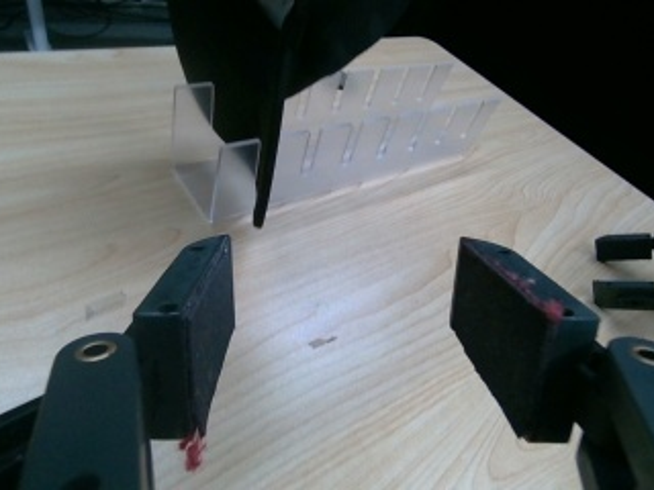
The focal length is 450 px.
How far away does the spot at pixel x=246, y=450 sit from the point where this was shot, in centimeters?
21.4 cm
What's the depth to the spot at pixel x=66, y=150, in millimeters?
308 mm
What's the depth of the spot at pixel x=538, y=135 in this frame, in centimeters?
55.7 cm
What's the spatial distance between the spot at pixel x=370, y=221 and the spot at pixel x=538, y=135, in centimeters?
32.4 cm
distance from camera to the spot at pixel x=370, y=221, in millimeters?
354 mm
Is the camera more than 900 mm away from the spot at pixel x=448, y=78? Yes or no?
no
